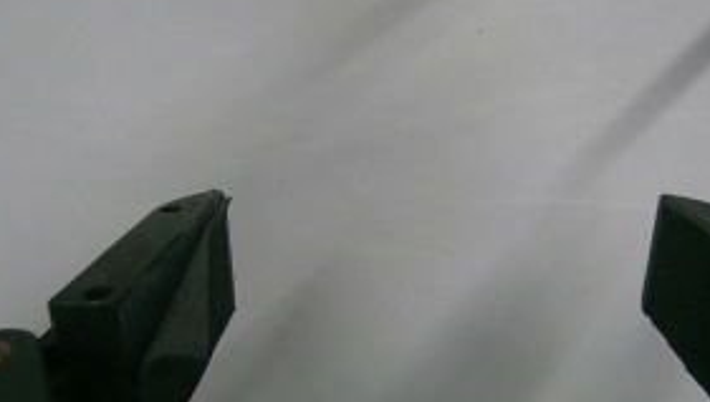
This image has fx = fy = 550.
Input: At what distance from the camera does pixel (349, 18) appear? No need to be exact. Use a full sentence.
Output: Pixel (349, 18) sits 15 cm from the camera.
Input: Pixel (309, 41) vs pixel (104, 279), which is nearer the lens? Use a full sentence.
Output: The nearer to the camera, of pixel (309, 41) and pixel (104, 279), is pixel (104, 279).
Input: Tell me if pixel (296, 324) is beyond 30 cm from the camera.
Output: No.
